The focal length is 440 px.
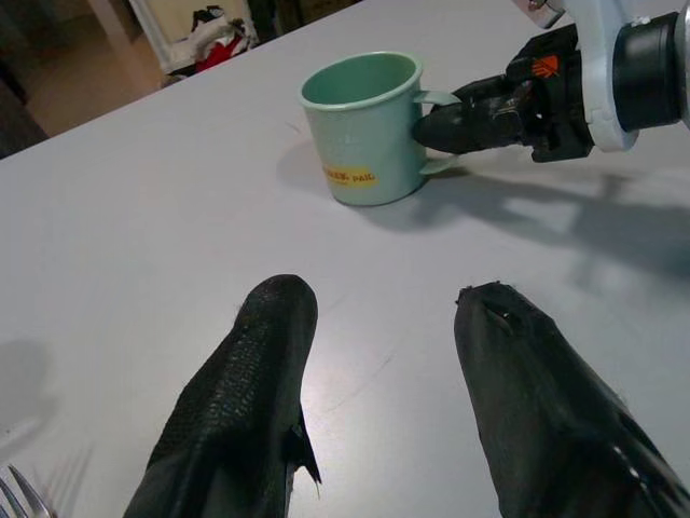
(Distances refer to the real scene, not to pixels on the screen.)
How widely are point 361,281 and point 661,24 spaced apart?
0.630 feet

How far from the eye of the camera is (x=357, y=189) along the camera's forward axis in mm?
314

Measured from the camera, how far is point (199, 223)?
344mm

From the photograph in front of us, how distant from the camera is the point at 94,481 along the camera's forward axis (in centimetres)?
21.3

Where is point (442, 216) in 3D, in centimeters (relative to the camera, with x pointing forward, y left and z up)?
(30.1, -6.5, 3.1)

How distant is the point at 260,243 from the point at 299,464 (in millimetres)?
251

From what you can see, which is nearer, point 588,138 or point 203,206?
point 588,138

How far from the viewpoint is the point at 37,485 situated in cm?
21.8

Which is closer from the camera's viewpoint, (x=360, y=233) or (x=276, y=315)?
(x=276, y=315)

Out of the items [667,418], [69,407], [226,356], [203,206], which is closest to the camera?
[226,356]

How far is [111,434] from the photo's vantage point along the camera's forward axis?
0.229 m

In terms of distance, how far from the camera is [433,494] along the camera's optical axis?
0.596 feet

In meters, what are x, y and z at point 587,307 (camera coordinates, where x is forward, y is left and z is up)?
(0.231, -0.128, -0.024)

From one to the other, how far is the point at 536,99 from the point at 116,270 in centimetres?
29.6

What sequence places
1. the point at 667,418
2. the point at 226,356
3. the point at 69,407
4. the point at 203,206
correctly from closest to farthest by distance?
1. the point at 226,356
2. the point at 667,418
3. the point at 69,407
4. the point at 203,206

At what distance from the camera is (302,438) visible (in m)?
0.072

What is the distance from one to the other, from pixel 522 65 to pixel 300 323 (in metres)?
0.203

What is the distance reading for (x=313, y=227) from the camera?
321 millimetres

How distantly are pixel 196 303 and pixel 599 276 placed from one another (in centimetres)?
24.3

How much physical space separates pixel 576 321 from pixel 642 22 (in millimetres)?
142

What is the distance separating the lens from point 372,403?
0.711ft

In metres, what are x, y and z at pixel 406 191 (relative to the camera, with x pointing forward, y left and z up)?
(0.319, -0.043, 0.051)

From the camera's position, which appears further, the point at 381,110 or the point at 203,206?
the point at 203,206
